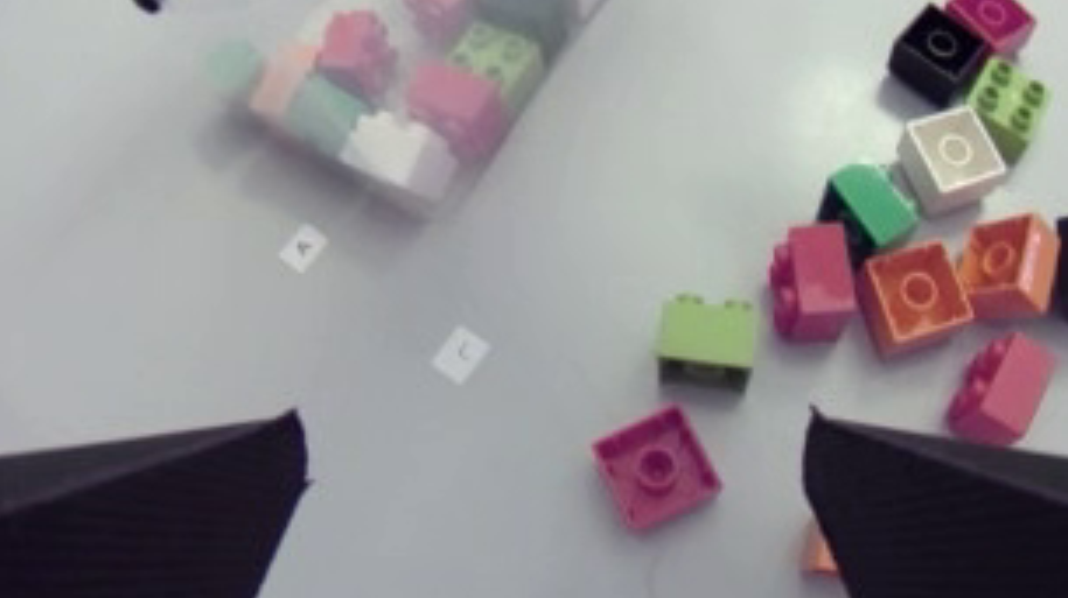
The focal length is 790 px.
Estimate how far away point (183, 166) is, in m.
0.349
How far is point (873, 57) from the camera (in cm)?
32.0
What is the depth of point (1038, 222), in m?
0.242
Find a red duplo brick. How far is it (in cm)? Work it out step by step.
Pixel: (656, 463)
Edge pixels: (606, 494), (701, 450)
Apparent span = sqrt((701 - 606)**2 + (494 - 450)**2) = 105 px
Actual span ~ 3.5 cm
Depth = focal length * actual span / apparent span = 790 * 3.5 / 105 = 26.3 cm
